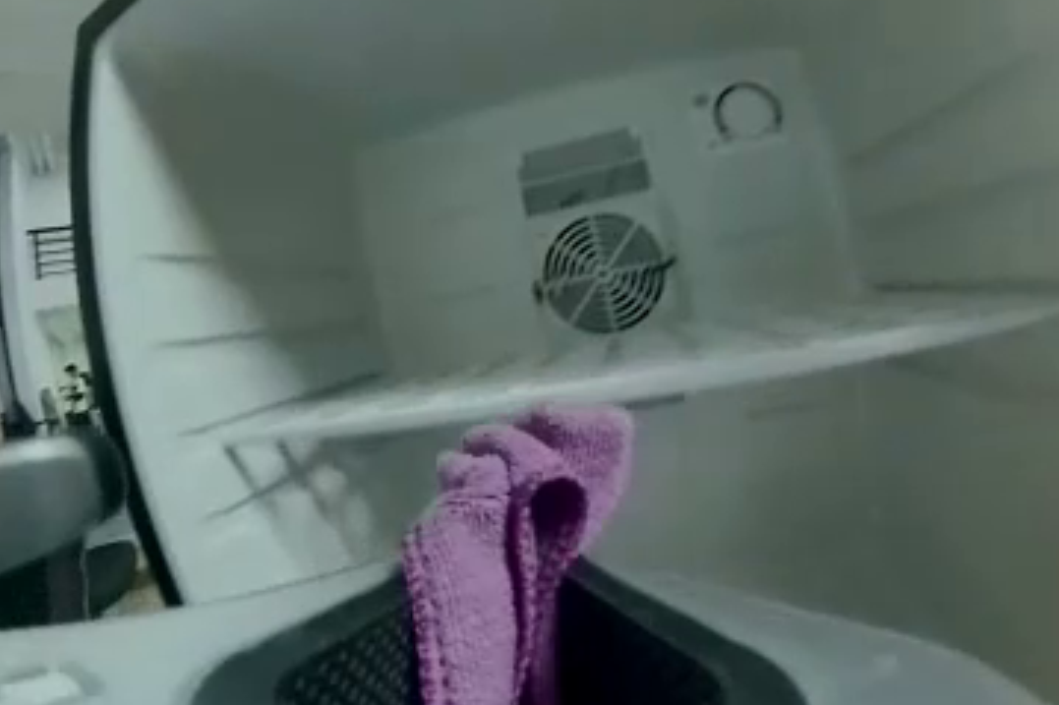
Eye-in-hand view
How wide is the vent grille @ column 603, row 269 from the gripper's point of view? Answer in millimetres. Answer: 81 millimetres
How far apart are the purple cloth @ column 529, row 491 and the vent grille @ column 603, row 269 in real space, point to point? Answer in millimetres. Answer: 225 millimetres
